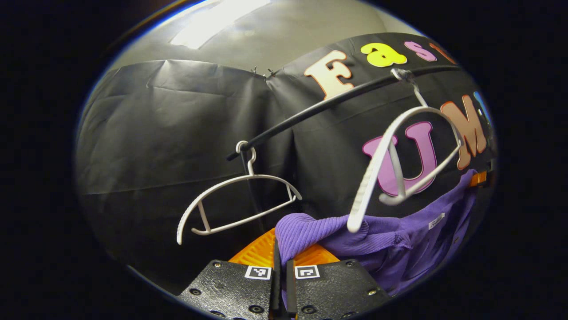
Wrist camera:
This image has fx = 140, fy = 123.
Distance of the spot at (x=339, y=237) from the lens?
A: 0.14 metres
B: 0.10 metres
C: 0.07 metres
B: 0.10 metres
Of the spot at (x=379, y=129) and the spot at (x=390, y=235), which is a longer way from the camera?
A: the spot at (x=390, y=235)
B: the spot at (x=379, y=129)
B: the spot at (x=379, y=129)
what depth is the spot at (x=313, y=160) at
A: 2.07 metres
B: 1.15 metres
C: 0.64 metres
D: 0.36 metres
C: 0.64 metres
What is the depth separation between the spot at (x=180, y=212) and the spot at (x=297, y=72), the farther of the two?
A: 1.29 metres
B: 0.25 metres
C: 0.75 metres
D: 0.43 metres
D: 0.43 metres
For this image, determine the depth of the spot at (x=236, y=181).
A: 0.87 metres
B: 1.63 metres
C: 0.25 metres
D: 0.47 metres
C: 0.25 metres
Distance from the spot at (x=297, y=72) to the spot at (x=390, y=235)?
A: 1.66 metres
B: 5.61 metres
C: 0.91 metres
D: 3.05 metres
C: 0.91 metres
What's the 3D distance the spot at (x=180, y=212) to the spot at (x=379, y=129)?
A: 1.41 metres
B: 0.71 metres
B: 0.71 metres
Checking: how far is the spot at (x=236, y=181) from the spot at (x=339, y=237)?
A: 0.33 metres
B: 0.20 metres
B: 0.20 metres
